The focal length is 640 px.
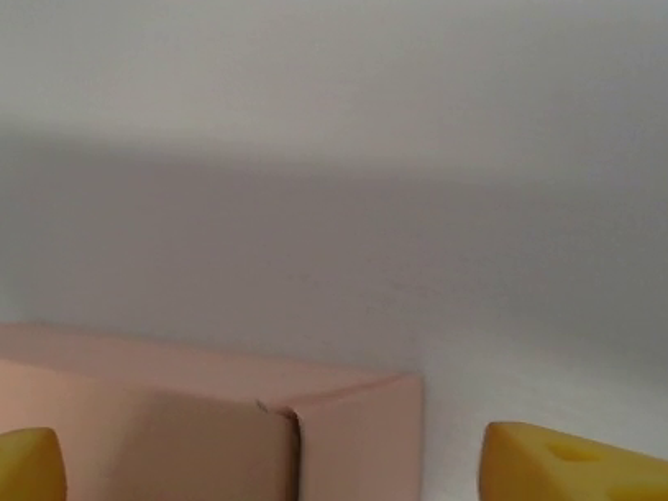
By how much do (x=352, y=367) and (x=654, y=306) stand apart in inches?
3.13

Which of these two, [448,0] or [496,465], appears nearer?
[496,465]

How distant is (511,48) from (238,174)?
3.69 inches

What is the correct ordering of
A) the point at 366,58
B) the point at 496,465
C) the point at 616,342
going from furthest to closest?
1. the point at 366,58
2. the point at 616,342
3. the point at 496,465

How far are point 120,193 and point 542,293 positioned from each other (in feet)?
0.48

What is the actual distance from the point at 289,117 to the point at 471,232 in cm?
7.0

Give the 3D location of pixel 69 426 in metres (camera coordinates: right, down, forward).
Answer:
(-0.045, 0.030, 0.107)

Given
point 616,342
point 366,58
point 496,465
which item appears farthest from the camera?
point 366,58

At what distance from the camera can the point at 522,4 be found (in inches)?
7.69

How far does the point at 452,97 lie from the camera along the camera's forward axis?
19.7 centimetres

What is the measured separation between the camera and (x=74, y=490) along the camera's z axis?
10.4 cm

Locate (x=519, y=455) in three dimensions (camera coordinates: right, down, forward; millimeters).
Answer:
(24, 26, 87)

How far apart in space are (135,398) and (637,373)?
0.417ft

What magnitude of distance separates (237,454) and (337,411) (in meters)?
0.02

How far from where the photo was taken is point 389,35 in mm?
206

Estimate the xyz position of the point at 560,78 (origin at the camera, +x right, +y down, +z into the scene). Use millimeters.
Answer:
(64, -50, 188)

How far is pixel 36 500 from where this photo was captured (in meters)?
0.08

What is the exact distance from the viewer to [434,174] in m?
0.19

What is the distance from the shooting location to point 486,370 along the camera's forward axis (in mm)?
181

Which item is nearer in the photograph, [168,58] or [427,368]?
[427,368]

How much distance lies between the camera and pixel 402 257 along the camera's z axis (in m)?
0.19

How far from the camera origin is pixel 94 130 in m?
0.24
